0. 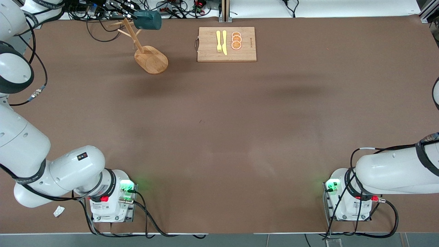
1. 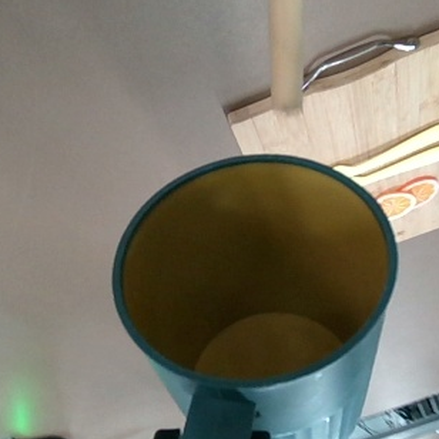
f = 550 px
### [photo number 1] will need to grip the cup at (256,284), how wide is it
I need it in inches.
3.4 inches

